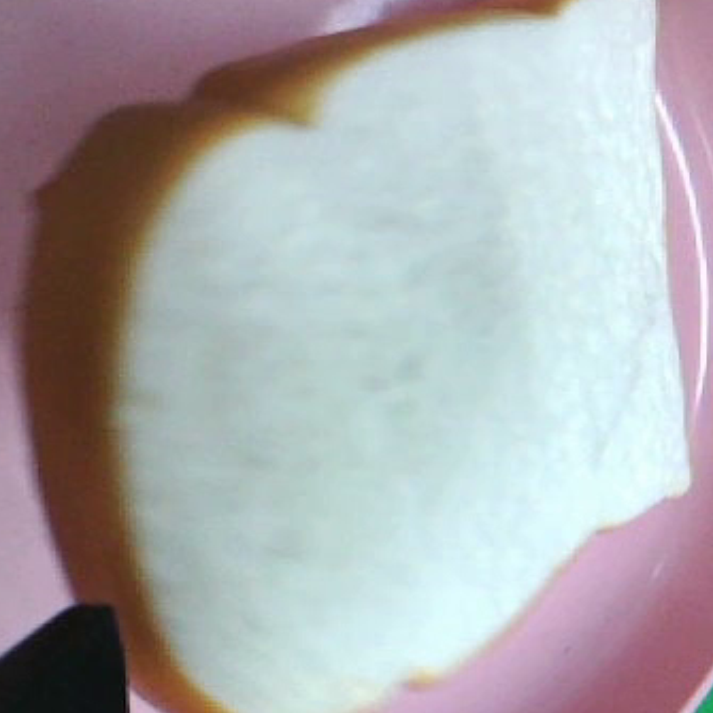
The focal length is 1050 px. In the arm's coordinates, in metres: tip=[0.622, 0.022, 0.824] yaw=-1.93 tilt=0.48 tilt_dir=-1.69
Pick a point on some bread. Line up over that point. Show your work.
Bread: at (350, 354)
Going straight down, the gripper lands at: (273, 513)
Offset right in the image ≈ 0.014 m
Offset up in the image ≈ 0.025 m
Image right, in the arm's axes = (cos(yaw), sin(yaw)) = (cos(-1.93), sin(-1.93)) = (-0.352, -0.936)
Image up, in the arm's axes = (-sin(yaw), cos(yaw)) = (0.936, -0.352)
Move = offset right × image right + offset up × image up = 0.014 × (-0.352, -0.936) + 0.025 × (0.936, -0.352) = (0.018, -0.022) m
New position = tip + move = (0.622, 0.022) + (0.018, -0.022) = (0.640, 0.000) m
Distance to move = √(0.018² + (-0.022)²) = 0.028 m
Lined up to begin with (within 0.02 m)? 0.028 ≥ 0.02, so no
